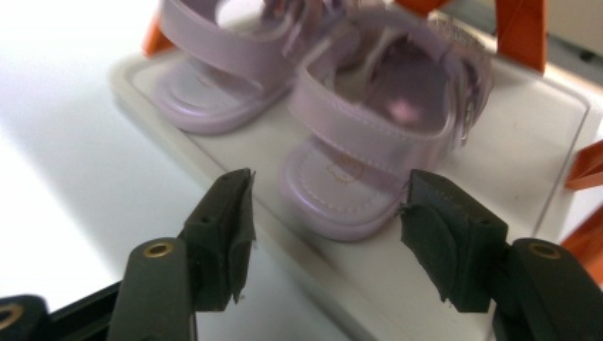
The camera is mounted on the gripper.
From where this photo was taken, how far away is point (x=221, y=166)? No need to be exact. 6 in.
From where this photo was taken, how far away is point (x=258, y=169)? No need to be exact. 6 in.
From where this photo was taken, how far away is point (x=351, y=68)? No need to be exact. 9 in.
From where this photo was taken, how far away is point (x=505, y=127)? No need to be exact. 8 in.
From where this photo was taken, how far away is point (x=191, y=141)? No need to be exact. 6 in.
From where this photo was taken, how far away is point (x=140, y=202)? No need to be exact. 6 in.
